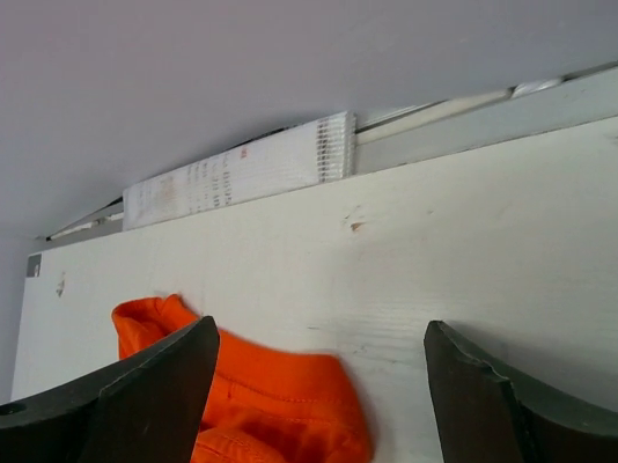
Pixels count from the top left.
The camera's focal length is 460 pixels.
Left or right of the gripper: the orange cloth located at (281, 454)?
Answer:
left
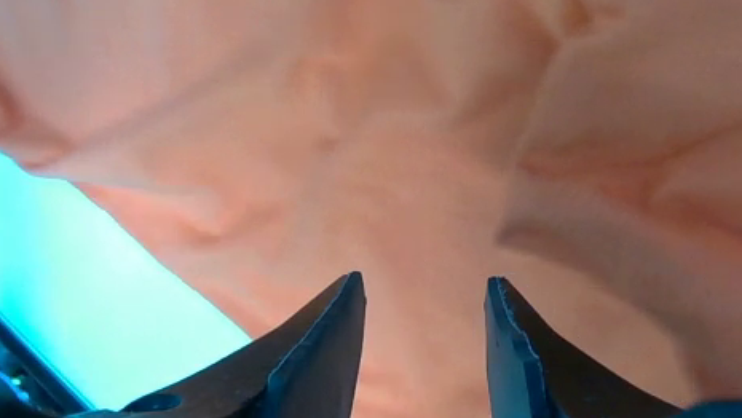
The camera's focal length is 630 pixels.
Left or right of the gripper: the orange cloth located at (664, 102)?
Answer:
right
